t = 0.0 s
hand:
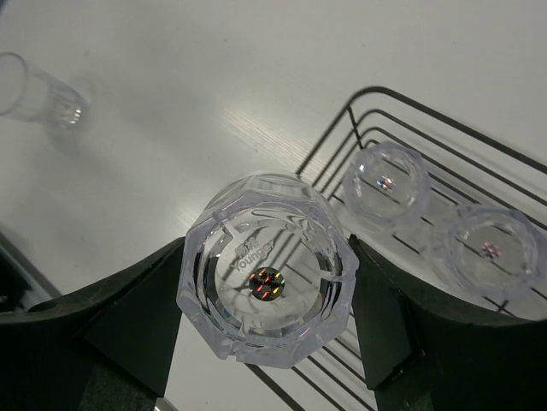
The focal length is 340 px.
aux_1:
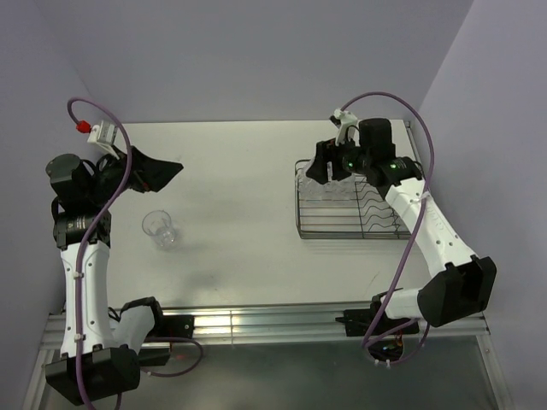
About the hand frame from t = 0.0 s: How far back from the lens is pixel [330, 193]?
about 38.3 centimetres
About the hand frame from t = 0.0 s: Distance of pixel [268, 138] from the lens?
about 41.2 centimetres
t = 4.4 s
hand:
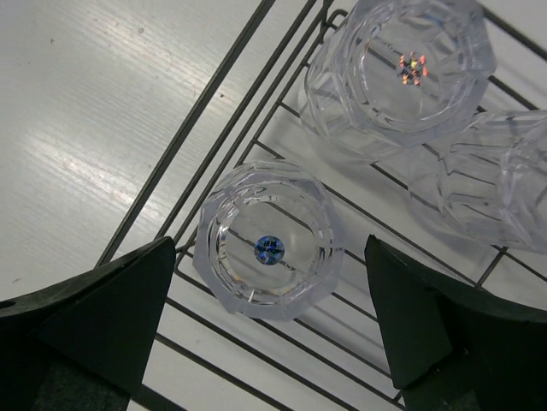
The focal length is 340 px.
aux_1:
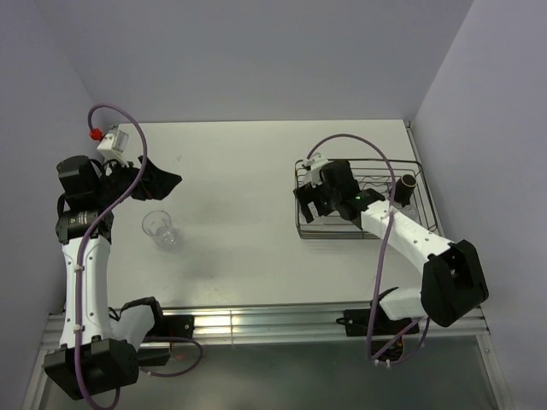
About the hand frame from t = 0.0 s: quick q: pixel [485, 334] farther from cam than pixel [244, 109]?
no
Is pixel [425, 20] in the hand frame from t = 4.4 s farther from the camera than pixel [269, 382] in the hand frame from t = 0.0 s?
no
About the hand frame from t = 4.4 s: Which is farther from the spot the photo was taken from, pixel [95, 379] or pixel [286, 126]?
pixel [286, 126]
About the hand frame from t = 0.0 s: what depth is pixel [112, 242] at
about 46.2 centimetres
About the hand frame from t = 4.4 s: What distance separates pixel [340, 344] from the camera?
about 26.5 centimetres
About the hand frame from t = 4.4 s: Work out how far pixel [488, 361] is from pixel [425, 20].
about 12.8 centimetres
